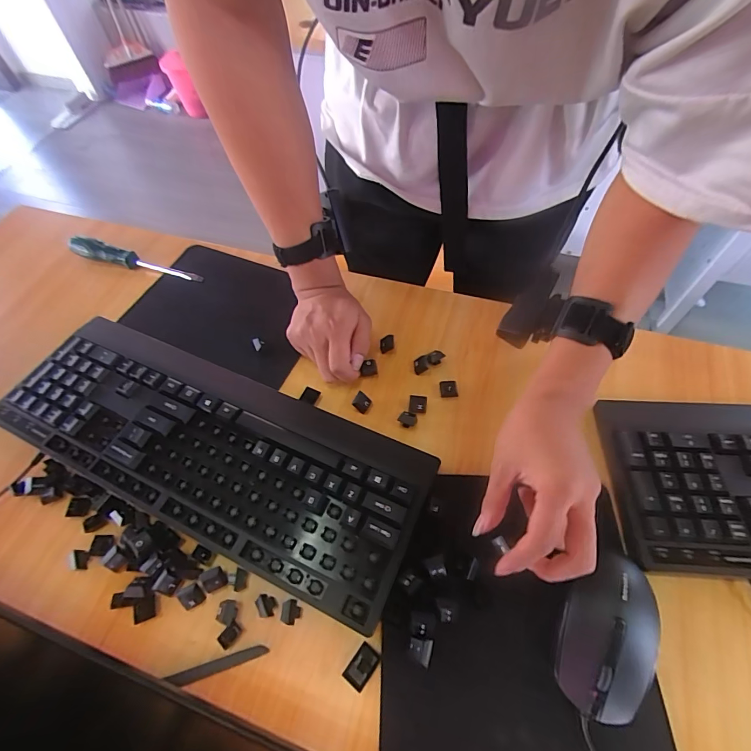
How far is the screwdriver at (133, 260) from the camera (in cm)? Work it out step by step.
Opposite edges: (70, 239), (201, 282)
True size across the view ≈ 18.8 cm
Size in pixels = √((201 − 70)² + (282 − 239)²) = 138 px
Focal length ≈ 400 px
Distance from the camera = focal length × true size / size in pixels = 400 × 18.8 / 138 = 54.5 cm
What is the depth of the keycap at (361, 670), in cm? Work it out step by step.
Opposite edges: (374, 648), (350, 685)
True size across the view ≈ 3.3 cm
Size in pixels = √((374 − 350)² + (685 − 648)²) = 44 px
Distance from the camera = focal length × true size / size in pixels = 400 × 3.3 / 44 = 30.0 cm
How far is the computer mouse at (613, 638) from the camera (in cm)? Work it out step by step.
Opposite edges: (621, 554), (594, 721)
True size across the view ≈ 12.2 cm
Size in pixels = √((621 − 594)² + (721 − 554)²) = 169 px
Distance from the camera = focal length × true size / size in pixels = 400 × 12.2 / 169 = 28.9 cm
